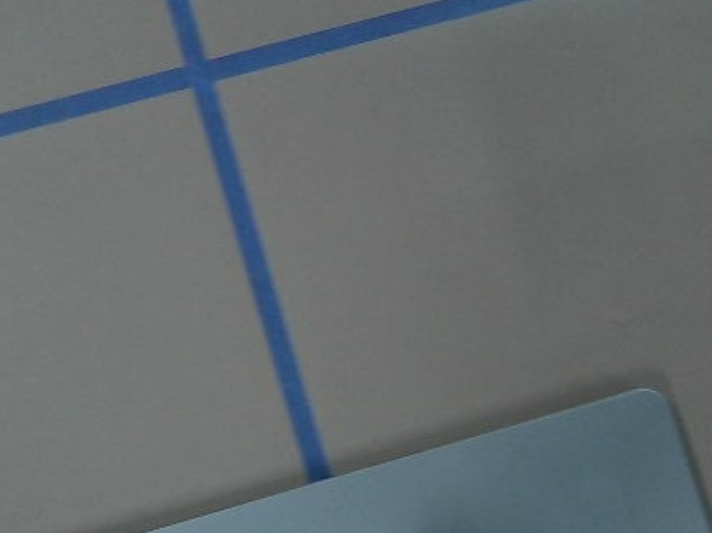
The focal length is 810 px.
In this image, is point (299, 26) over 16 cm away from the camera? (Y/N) Y.
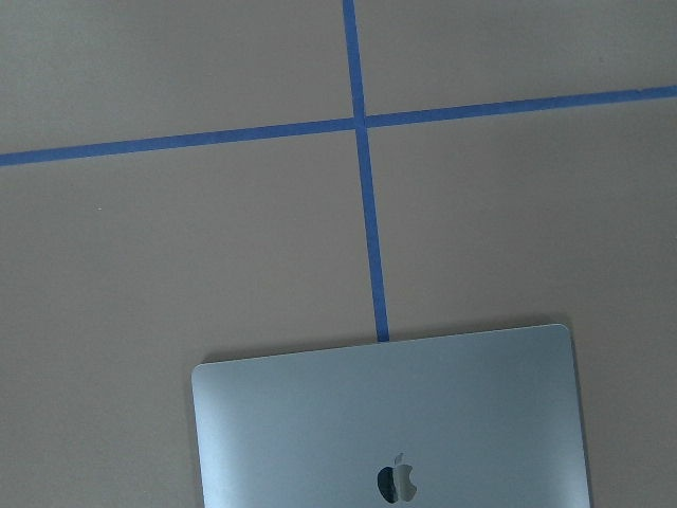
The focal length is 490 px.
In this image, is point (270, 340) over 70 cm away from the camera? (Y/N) N.
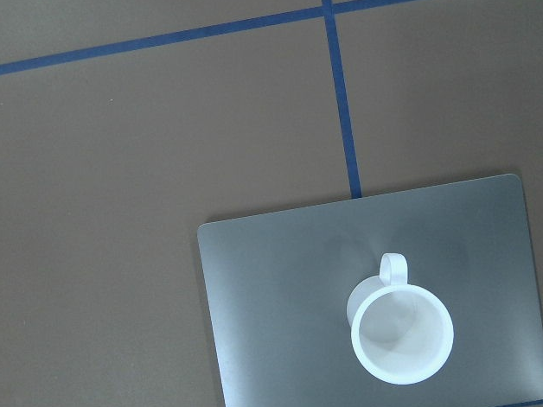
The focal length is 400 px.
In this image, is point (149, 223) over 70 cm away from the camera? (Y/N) N.
